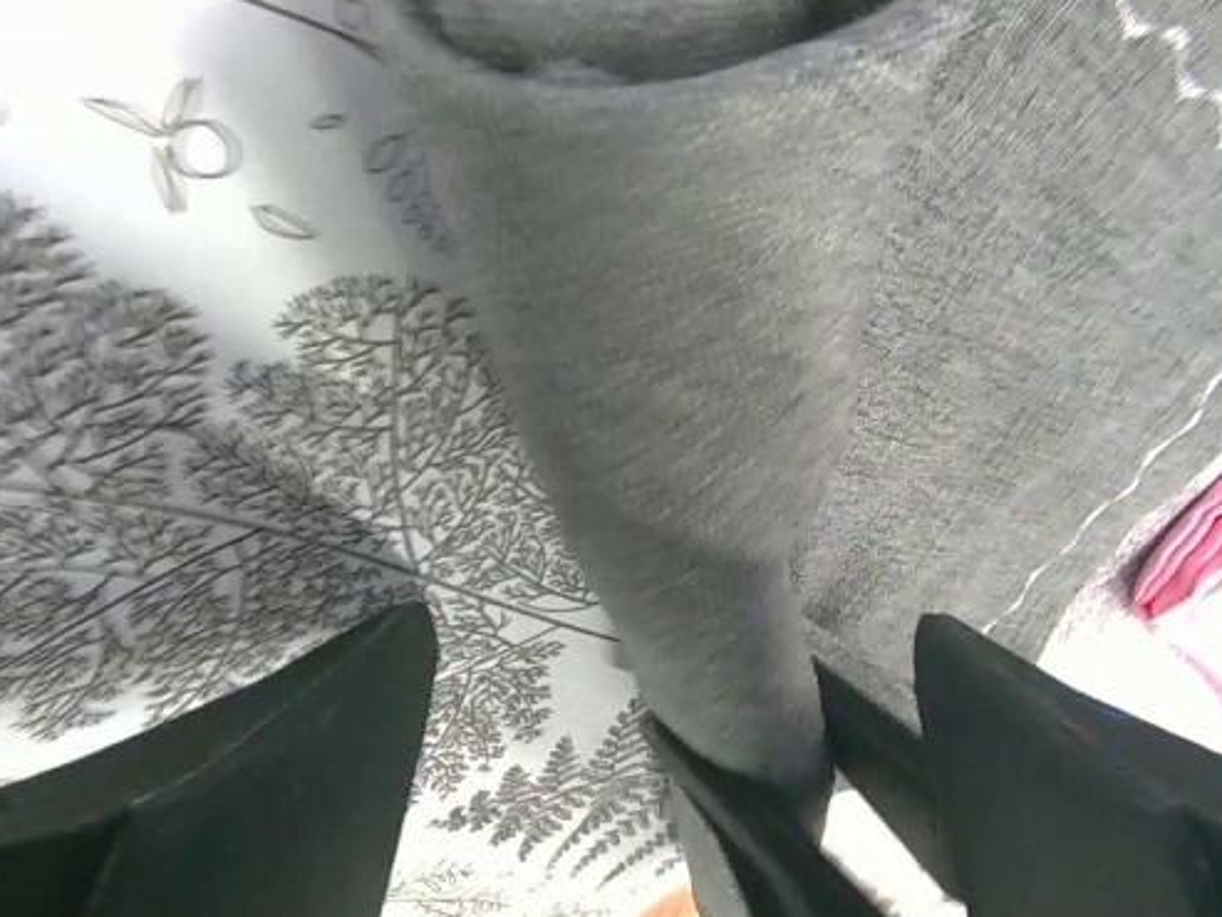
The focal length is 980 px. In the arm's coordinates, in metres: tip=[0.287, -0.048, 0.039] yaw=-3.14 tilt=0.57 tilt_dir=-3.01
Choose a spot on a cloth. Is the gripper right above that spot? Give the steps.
Cloth: pixel (1010, 375)
Going straight down, the gripper lands at: (670, 632)
Gap right in the picture ~ 0.091 m
Gap up in the picture ~ -0.001 m
Picture right, in the arm's axes = (cos(yaw), sin(yaw)) = (cos(-3.14), sin(-3.14)) = (-1.000, -0.002)
Picture up, in the arm's axes = (-sin(yaw), cos(yaw)) = (0.002, -1.000)
Move = gap right * picture right + gap up * picture up = 0.091 * (-1.000, -0.002) + (-0.001) * (0.002, -1.000) = (-0.091, 0.001) m
Goal = tip + move = (0.287, -0.048) + (-0.091, 0.001) = (0.196, -0.047) m
Length of the move = sqrt((-0.091)**2 + 0.001**2) = 0.091 m
Lined up (within 0.02 m)? 0.091 >= 0.02, so no
